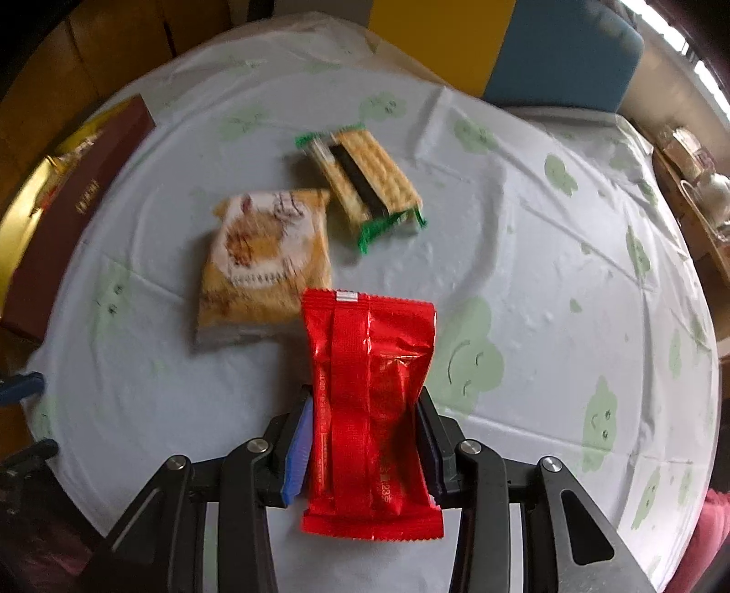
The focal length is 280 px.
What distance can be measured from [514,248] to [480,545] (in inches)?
6.93

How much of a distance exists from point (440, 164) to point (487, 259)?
3.42 inches

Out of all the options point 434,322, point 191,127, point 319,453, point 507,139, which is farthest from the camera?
point 507,139

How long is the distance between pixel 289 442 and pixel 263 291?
7.2cm

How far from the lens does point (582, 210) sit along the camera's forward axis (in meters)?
0.191

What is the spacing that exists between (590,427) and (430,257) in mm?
157

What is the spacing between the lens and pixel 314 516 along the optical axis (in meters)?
0.093

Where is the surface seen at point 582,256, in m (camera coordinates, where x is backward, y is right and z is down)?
(-0.172, 0.179, -0.050)

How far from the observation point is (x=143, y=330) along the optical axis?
12.7 centimetres

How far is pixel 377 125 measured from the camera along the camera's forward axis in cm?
19.9

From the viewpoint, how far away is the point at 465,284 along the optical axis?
15.4 centimetres

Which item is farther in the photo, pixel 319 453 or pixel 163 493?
pixel 319 453

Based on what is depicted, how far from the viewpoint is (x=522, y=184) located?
7.50 inches

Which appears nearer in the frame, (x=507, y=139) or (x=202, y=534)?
(x=202, y=534)

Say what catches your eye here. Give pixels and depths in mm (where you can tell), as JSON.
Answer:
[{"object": "yellow snack bag", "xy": [269, 256], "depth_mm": 128}, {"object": "red snack packet", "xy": [370, 365], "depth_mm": 111}, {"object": "green-ended cracker pack", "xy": [370, 183], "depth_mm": 153}, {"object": "white tablecloth", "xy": [548, 256], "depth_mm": 168}, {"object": "maroon box", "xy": [91, 183]}]

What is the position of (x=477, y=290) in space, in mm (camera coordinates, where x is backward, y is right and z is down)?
(-154, 67, -16)

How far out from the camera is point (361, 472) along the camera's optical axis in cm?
9.9

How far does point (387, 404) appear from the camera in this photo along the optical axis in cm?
10.9
